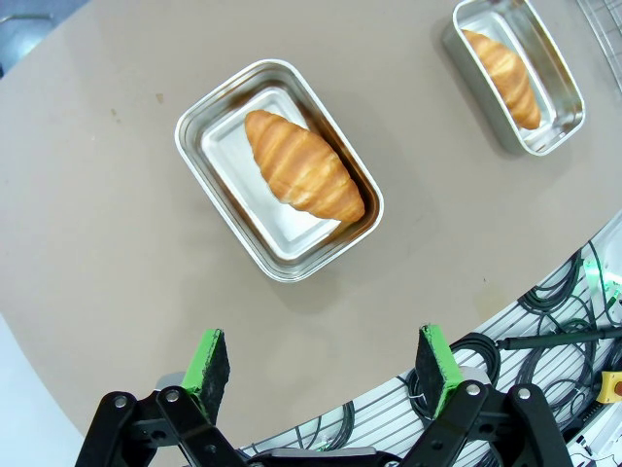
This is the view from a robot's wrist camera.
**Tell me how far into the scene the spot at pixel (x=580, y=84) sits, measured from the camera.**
35.7 cm

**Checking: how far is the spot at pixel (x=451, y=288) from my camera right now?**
38.3 cm

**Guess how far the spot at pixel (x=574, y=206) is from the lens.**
38.0 cm

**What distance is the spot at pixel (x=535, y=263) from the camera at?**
38.7 cm

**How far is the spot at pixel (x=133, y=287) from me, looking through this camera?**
36.4 cm

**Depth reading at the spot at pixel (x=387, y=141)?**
35.7 cm

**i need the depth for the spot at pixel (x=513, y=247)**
38.2 cm

